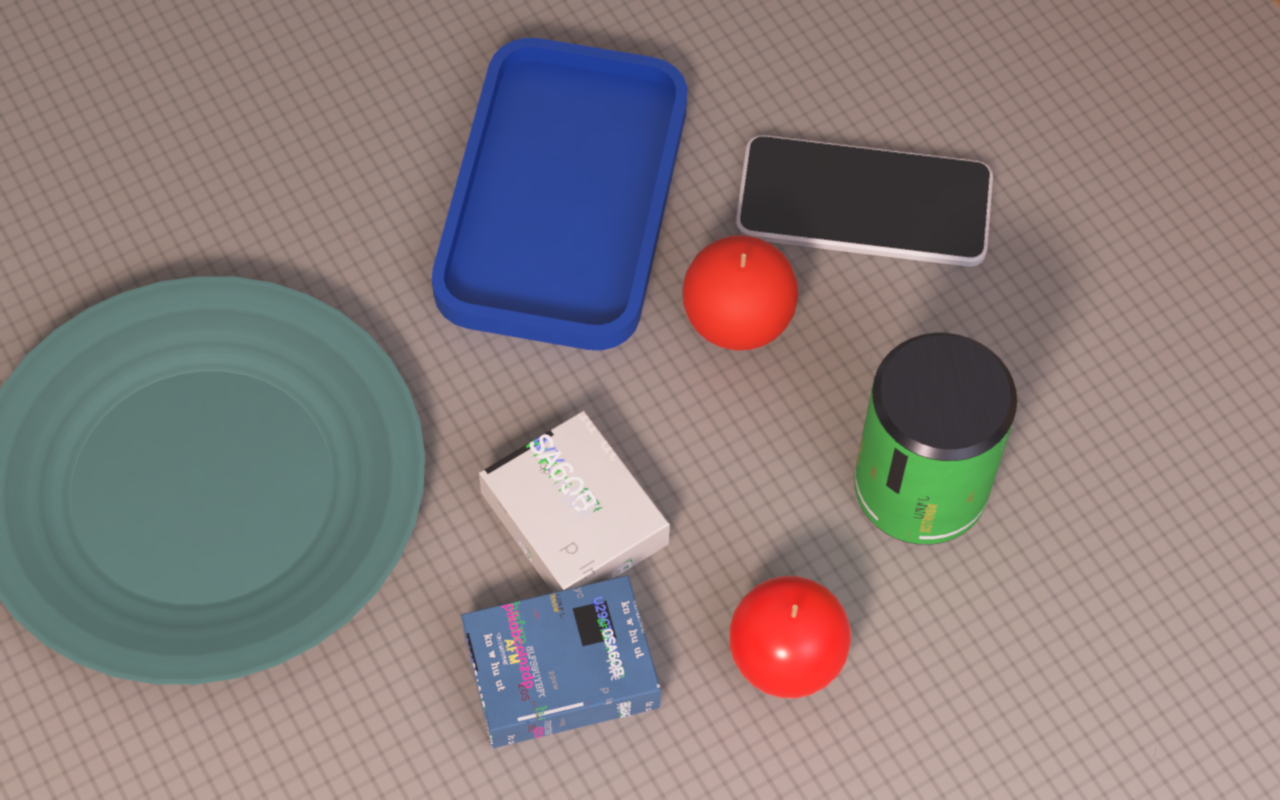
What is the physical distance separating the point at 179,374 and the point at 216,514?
3.57 inches

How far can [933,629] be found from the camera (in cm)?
127.3

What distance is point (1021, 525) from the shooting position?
130.2cm

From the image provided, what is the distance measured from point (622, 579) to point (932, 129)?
357mm

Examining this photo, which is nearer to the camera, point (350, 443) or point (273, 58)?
point (350, 443)

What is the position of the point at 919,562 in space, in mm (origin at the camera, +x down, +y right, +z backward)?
(88, 151, -1291)

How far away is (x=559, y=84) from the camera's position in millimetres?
1432

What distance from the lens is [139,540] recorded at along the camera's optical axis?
4.223 feet

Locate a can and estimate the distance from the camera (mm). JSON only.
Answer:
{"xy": [933, 437], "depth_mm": 1203}

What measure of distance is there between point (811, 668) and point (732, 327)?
0.205 meters

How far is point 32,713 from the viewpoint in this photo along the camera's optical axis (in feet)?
4.083

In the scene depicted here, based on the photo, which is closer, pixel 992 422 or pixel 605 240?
pixel 992 422

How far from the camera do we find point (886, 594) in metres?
1.282

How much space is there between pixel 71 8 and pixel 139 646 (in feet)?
1.418

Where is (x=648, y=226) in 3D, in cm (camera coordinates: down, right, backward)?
(-9.9, 0.5, -136.9)

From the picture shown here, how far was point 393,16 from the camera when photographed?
1458 millimetres

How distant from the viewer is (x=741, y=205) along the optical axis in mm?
1387

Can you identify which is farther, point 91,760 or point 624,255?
point 624,255
